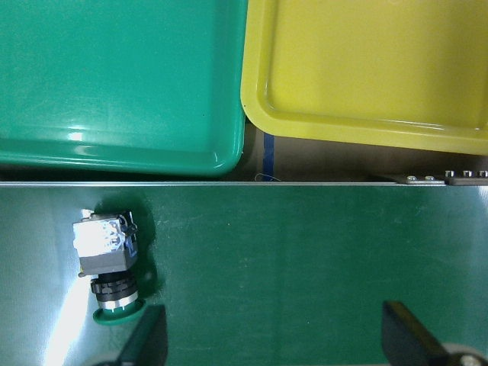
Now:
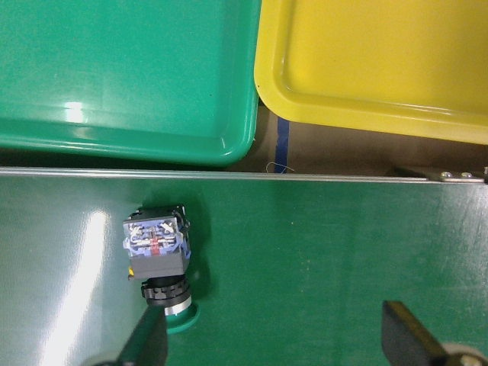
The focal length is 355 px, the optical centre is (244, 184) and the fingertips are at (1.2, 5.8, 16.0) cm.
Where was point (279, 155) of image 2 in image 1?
[266, 166]
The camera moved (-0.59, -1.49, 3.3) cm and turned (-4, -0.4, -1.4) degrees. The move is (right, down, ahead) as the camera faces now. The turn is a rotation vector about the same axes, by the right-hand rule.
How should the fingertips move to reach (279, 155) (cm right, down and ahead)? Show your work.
In image 1: (266, 166)
Lens distortion: small
Corrected for the turn = (266, 166) rotated by (4, 0.4, 1.4) degrees = (269, 142)
Shift in y = 142 - 155 = -13 px
Pixels from centre = 142 - 184 = -42 px
Depth = (focal length * move down - pixels from centre * move ahead) / shift = (355 * (-1.49) - (-42) * 3.3) / (-13) = (-528.95 - (-138.6)) / (-13) = -390.35 / (-13) = 30.0 cm
Right of the camera = (x - centre x) * depth / focal length = (279 - 244) * 30.0 / 355 = 3.0 cm
Down from the camera = (y - centre y) * depth / focal length = (155 - 184) * 30.0 / 355 = -2.5 cm
Offset = (right, down, depth) - fingertips = (3.0, -2.5, 30.0) - (1.2, 5.8, 16.0) = (1.8, -8.3, 14.0) cm
Between the fingers? no
